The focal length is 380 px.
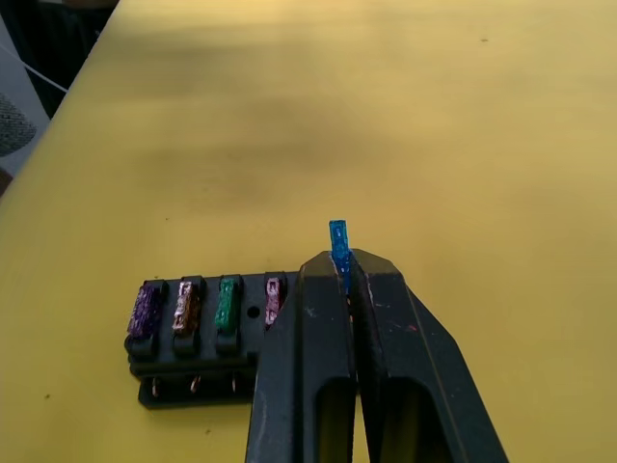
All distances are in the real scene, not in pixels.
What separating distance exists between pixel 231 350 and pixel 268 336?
76mm

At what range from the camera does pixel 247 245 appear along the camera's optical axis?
0.639 ft

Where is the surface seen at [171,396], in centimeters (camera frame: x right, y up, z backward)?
(-5.4, -6.6, -14.7)

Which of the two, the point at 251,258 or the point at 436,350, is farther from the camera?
the point at 251,258

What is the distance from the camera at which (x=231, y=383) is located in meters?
0.145

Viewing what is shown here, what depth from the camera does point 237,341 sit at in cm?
13.8

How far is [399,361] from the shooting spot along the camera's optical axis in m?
0.062

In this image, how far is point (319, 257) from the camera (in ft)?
0.291

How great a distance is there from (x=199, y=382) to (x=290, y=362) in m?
0.098

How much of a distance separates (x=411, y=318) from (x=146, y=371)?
0.114 meters

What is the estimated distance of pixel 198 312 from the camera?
5.82 inches

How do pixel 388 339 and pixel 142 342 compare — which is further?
pixel 142 342

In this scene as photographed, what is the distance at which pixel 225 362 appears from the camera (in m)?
0.138

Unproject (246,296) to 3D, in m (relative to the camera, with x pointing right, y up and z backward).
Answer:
(-0.025, -0.028, -0.153)

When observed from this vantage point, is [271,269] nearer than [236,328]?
No

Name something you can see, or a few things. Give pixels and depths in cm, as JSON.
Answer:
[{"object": "teal fuse", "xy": [338, 242], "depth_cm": 10.2}]

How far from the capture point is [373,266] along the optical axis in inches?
3.26
